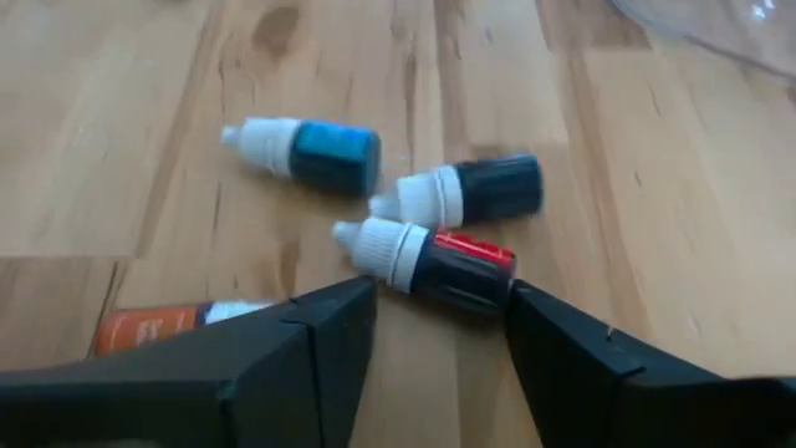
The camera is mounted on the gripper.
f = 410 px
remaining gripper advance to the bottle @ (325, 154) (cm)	1.7
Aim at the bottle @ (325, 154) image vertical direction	up
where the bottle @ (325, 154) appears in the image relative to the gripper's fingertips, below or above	above
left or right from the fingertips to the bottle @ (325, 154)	left
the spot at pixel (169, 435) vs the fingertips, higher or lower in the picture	lower
